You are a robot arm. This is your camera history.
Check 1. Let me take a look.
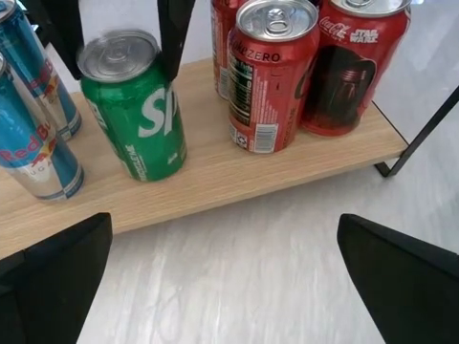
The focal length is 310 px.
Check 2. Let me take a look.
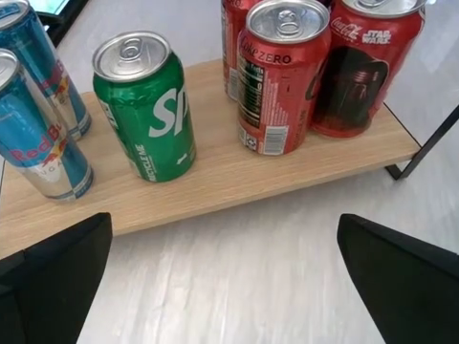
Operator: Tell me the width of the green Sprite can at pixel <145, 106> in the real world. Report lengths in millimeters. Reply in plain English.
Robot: In reality, the green Sprite can at pixel <145, 106> is 60 mm wide.
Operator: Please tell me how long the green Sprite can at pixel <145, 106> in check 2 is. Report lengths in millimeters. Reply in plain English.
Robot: The estimated length of the green Sprite can at pixel <145, 106> in check 2 is 126 mm.
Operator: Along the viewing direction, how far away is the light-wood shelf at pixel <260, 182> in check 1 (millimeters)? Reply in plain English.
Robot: The camera is separated from the light-wood shelf at pixel <260, 182> in check 1 by 276 mm.
